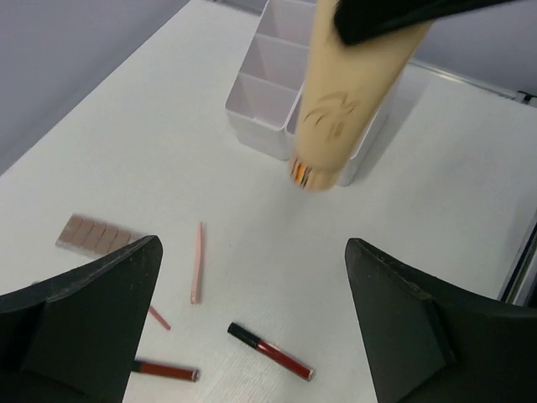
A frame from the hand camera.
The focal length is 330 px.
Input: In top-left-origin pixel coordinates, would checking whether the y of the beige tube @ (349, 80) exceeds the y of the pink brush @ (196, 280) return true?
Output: no
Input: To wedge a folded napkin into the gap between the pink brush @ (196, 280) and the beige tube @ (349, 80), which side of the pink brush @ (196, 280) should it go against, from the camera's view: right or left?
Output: right
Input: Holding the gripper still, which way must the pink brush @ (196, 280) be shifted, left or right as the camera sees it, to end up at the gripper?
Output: right
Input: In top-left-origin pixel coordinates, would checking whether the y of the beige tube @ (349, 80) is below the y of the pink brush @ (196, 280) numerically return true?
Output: yes
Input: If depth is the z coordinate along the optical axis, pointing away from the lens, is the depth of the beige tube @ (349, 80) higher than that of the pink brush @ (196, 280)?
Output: no
